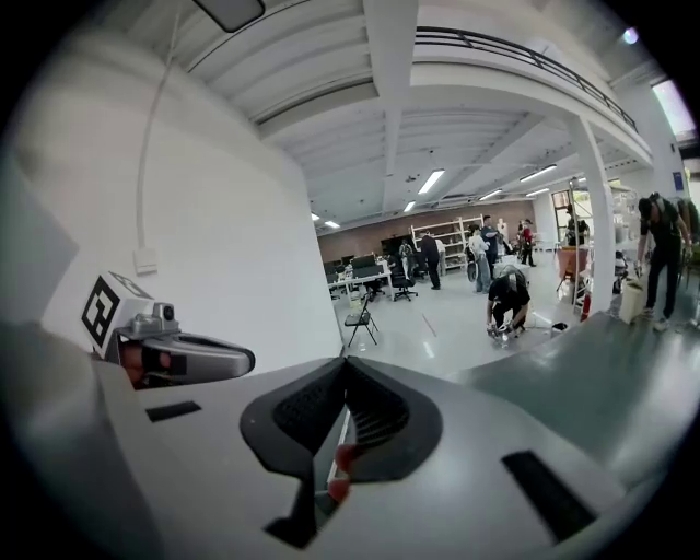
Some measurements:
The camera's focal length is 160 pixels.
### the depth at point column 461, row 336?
About 2120 millimetres

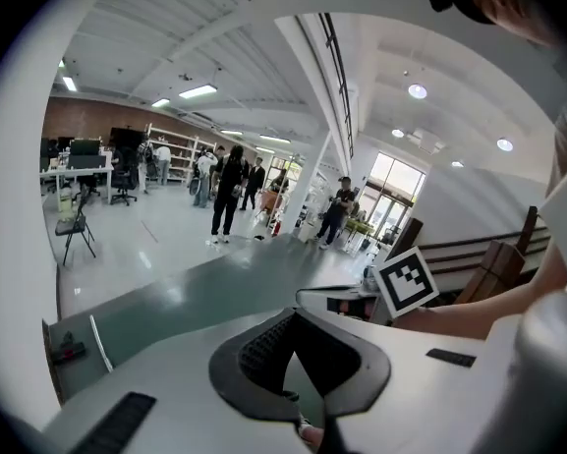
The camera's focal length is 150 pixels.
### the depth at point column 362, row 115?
About 5306 millimetres

